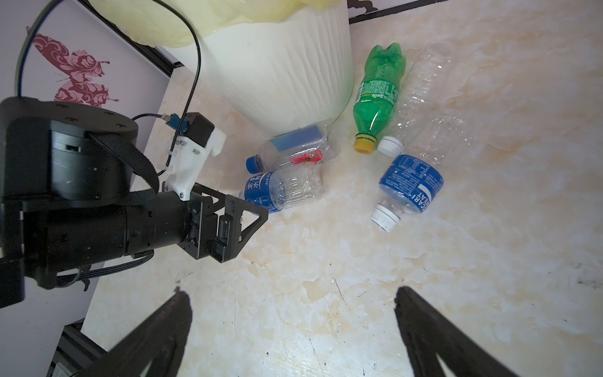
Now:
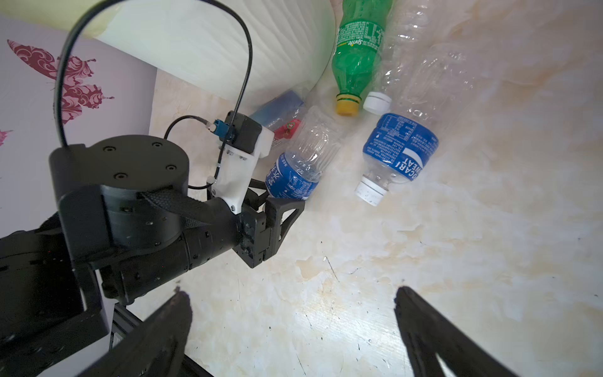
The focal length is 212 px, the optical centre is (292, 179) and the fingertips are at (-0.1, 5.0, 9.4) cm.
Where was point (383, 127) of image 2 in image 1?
[400, 165]
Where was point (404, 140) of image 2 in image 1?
[420, 177]
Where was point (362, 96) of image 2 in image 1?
[377, 138]
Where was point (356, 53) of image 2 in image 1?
[378, 104]
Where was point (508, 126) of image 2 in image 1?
[492, 178]
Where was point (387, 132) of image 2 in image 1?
[404, 169]
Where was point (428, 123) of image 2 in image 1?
[437, 167]
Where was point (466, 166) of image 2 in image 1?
[461, 207]
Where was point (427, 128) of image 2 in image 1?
[437, 170]
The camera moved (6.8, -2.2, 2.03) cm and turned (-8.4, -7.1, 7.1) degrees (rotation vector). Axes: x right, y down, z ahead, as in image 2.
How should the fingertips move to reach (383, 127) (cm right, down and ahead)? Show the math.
Same point in image 1: (400, 165)
Lens distortion: small
With the camera's turn undone = (400, 165) rotated by (8.4, 7.1, -7.1) degrees = (434, 114)
Parallax in x = 434 - 383 = 51 px
Pixels from centre = 434 - 292 = 142 px
Depth = (focal length × move right - pixels from centre × move ahead) / parallax = (212 × 6.8 - 142 × 2.03) / 51 = (1441.6 - 288.26) / 51 = 1153.34 / 51 = 22.6 cm
Right of the camera ≈ 9.7 cm
Down from the camera ≈ -5.2 cm
From the fingertips = (right, down, depth) - fingertips = (9.7, -5.2, 22.6) - (-0.1, 5.0, 9.4) = (9.8, -10.2, 13.2) cm
Between the fingers? no
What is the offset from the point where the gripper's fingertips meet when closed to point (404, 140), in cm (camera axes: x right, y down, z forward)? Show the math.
Same point in image 1: (420, 177)
Lens distortion: small
With the camera's turn undone = (420, 177) rotated by (8.4, 7.1, -7.1) degrees = (458, 125)
Parallax in x = 458 - 404 = 54 px
Pixels from centre = 458 - 292 = 166 px
Depth = (focal length × move right - pixels from centre × move ahead) / parallax = (212 × 6.8 - 166 × 2.03) / 54 = (1441.6 - 336.98) / 54 = 1104.62 / 54 = 20.5 cm
Right of the camera ≈ 11.0 cm
Down from the camera ≈ -3.5 cm
From the fingertips = (right, down, depth) - fingertips = (11.0, -3.5, 20.5) - (-0.1, 5.0, 9.4) = (11.1, -8.5, 11.1) cm
Between the fingers? no
